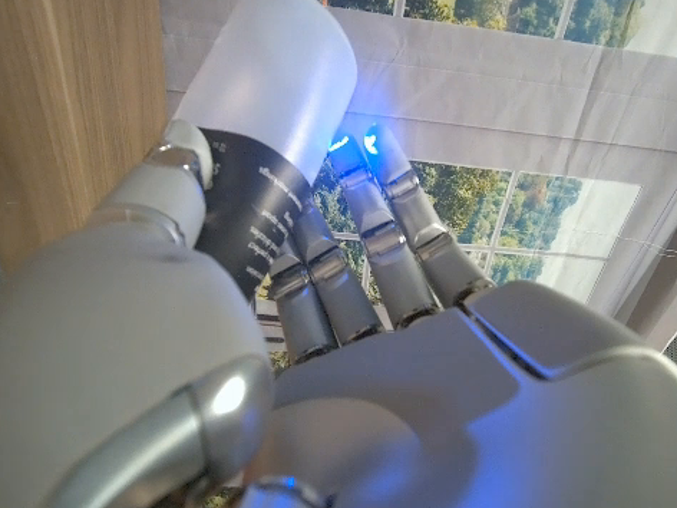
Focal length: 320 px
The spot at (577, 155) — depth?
434mm
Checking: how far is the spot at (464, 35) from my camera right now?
382mm
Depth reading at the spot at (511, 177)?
449mm
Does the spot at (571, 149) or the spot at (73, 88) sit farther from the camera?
the spot at (571, 149)
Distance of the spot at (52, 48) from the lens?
253mm
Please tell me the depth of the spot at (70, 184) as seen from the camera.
281mm
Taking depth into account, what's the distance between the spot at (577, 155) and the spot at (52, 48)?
575mm
